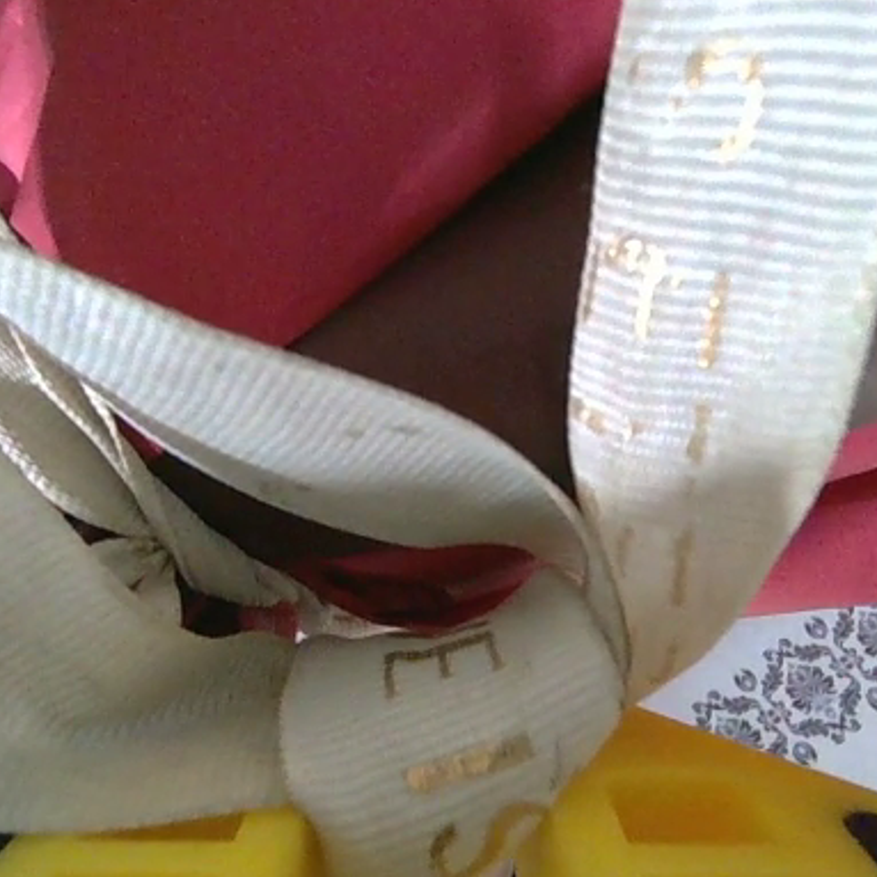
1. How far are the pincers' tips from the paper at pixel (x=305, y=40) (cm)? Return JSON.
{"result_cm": 7}
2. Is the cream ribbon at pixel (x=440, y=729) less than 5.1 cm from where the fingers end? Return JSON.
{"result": true}
